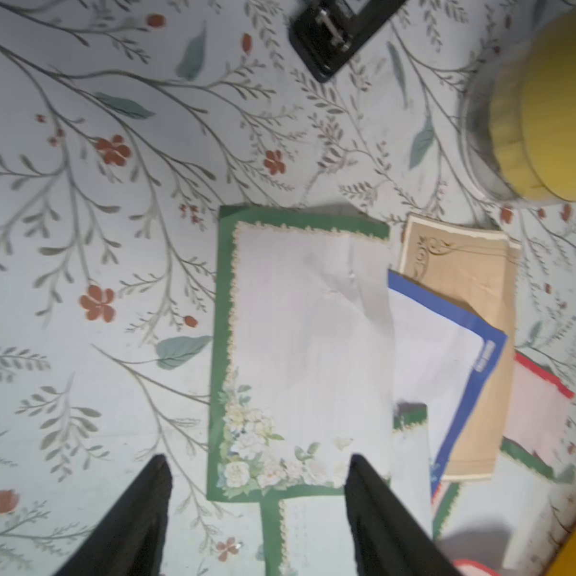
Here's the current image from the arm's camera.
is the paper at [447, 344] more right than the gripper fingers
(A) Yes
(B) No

A

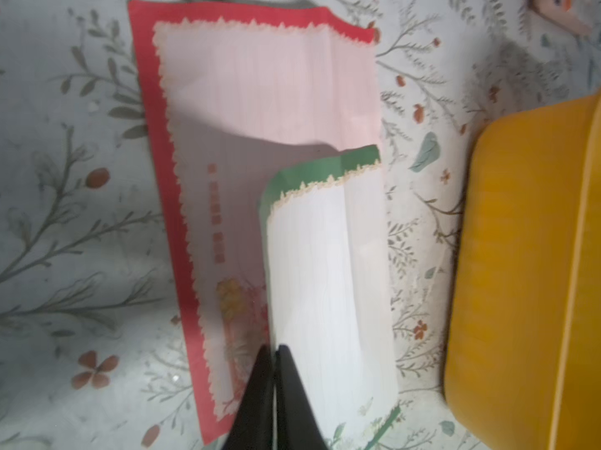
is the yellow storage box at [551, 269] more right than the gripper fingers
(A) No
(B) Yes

B

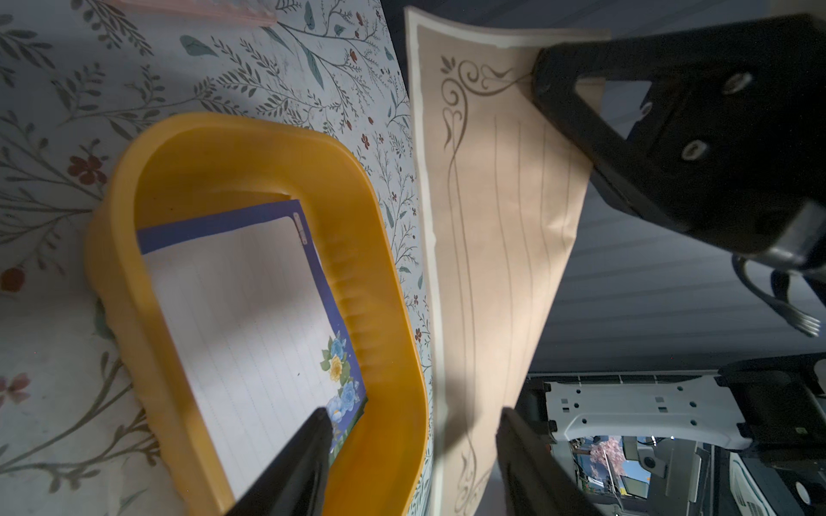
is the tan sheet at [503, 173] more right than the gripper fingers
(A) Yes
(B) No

A

